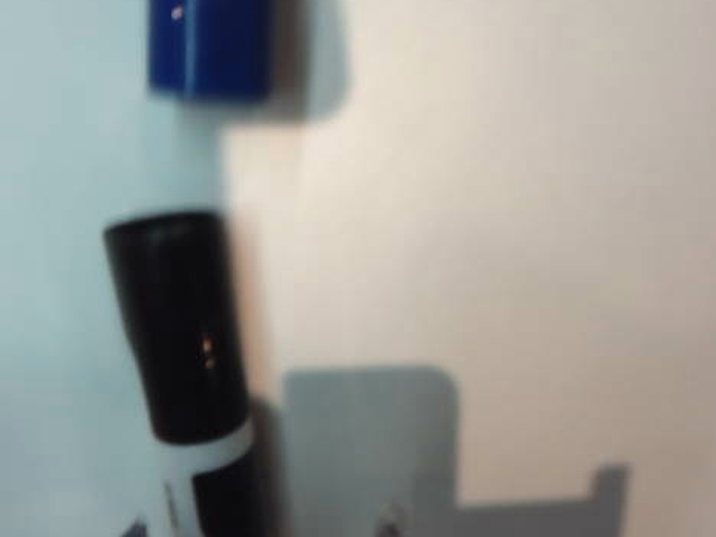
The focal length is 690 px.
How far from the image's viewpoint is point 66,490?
0.381 feet

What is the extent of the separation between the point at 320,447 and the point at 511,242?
4.8 cm

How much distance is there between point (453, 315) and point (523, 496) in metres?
0.04

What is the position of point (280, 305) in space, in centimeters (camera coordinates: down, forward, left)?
(0.6, 11.1, 1.2)

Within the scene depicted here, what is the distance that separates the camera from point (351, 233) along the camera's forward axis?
10.9cm

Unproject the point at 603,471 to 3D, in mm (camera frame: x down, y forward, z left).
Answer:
(38, 130, -45)

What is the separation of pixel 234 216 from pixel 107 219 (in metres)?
0.02

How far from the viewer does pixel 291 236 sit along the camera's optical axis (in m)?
0.11

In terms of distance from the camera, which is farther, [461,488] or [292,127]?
[461,488]

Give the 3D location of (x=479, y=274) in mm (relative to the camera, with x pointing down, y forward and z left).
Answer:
(1, 115, -20)

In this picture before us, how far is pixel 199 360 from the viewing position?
0.329 feet

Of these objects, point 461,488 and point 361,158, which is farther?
point 461,488

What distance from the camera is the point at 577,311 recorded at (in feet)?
0.39

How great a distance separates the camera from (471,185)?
11.0 cm

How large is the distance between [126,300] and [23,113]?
0.03m

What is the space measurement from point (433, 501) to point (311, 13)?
8.6 cm

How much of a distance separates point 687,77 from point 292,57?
2.39 inches

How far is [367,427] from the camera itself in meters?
0.12

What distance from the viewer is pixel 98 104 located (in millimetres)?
98

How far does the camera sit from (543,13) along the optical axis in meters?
0.10
